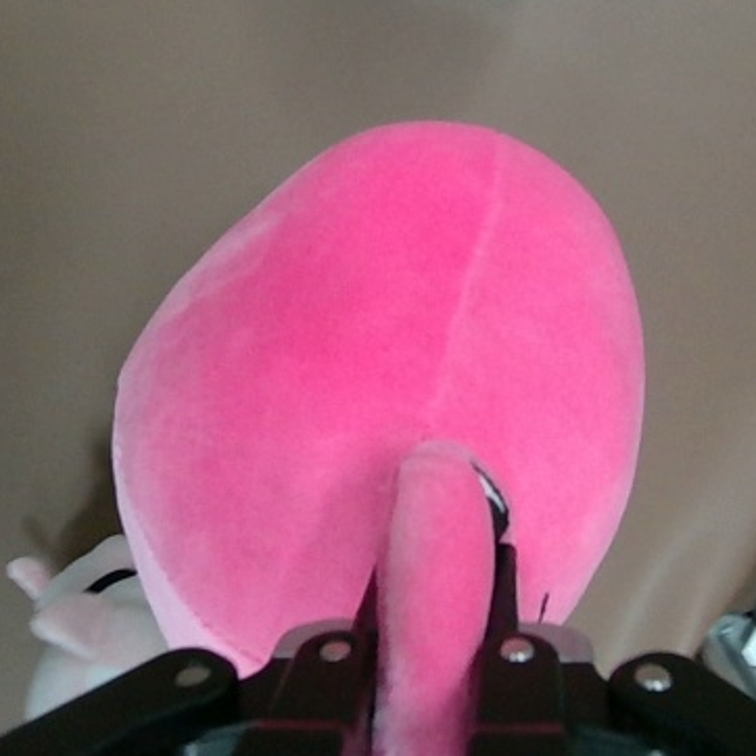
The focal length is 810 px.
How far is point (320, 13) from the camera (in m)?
0.54
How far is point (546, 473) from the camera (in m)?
0.18
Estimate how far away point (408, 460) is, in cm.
16.0
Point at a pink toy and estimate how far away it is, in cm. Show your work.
Position in the image: (416, 312)
Opposite edges: (162, 307), (599, 562)
Apparent size = sqrt((599 - 162)^2 + (562 - 307)^2) = 506 px
Real size: about 12.8 cm
Distance = focal length * real size / apparent size = 810 * 12.8 / 506 = 20.5 cm
